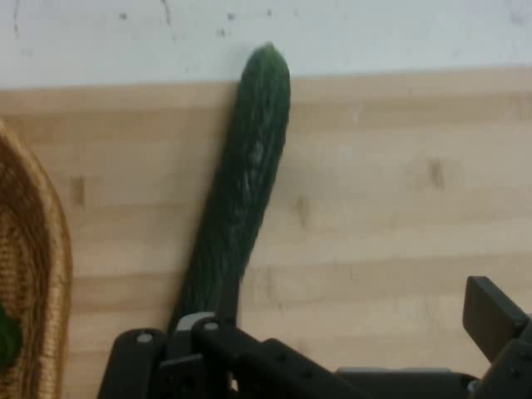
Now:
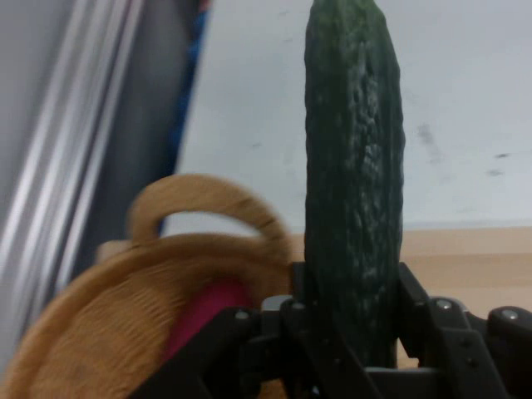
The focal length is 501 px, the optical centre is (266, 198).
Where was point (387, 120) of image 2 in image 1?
moved
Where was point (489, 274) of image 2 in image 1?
[194, 129]
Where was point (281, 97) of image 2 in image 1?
out of view
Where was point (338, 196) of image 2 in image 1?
moved
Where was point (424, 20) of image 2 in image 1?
out of view
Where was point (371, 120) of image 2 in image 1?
moved
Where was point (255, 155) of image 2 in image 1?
out of view
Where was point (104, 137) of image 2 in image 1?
out of view
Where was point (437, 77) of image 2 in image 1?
out of view
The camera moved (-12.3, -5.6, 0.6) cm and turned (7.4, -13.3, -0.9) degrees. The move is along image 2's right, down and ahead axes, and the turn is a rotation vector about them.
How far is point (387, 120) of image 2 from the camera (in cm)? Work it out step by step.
Match in image 1: it moved, so can't triangulate
Estimated depth ≈ 14.5 cm
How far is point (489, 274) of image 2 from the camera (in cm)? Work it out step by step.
Match in image 1: (194, 129)
Lens distortion: small
Without the rotation = (194, 129) rotated by (-7.4, 13.3, 0.9) degrees = (312, 194)
Disparity in x = 312 - 489 = -177 px
Pixels from centre = 312 - 266 = 46 px
Depth = (focal length * move right - pixels from centre * move ahead) / disparity = (501 * (-12.3) - 46 * 0.6) / (-177) = (-6162.3 - 27.6) / (-177) = -6189.9 / (-177) = 35.0 cm
